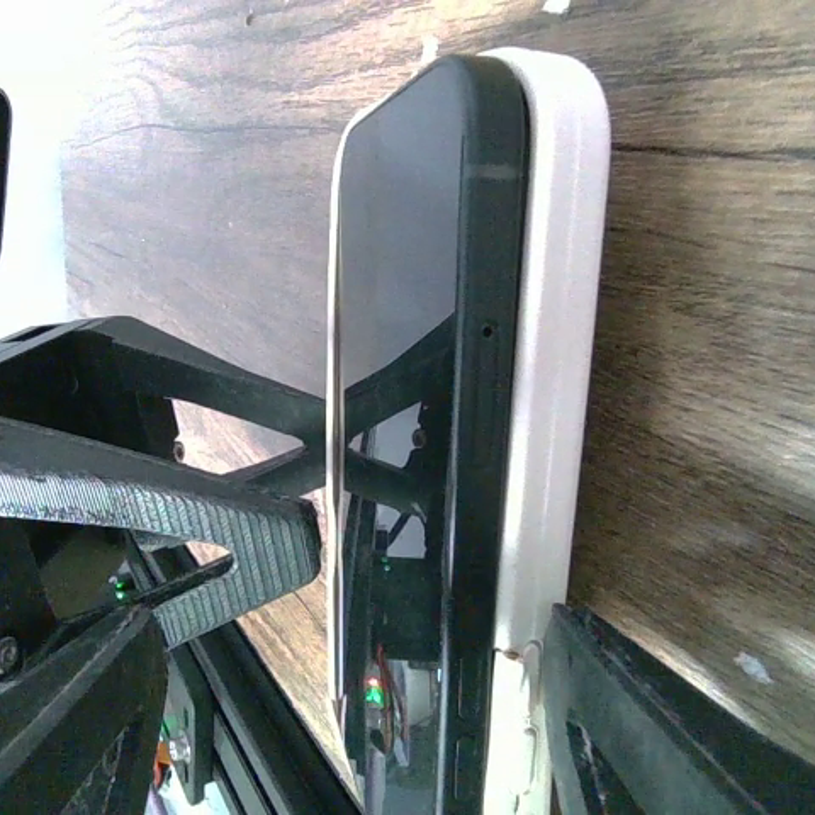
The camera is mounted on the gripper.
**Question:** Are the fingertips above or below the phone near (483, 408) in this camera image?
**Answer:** below

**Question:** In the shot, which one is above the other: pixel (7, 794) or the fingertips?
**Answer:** the fingertips

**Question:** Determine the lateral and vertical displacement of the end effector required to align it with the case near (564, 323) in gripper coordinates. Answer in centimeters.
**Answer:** right: 2.6 centimeters and up: 4.6 centimeters

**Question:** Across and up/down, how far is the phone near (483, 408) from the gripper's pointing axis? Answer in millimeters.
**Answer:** right: 16 millimeters and up: 35 millimeters

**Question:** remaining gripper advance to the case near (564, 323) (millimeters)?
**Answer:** about 9 millimeters

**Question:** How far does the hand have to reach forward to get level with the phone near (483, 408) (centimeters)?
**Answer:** about 0.6 centimeters

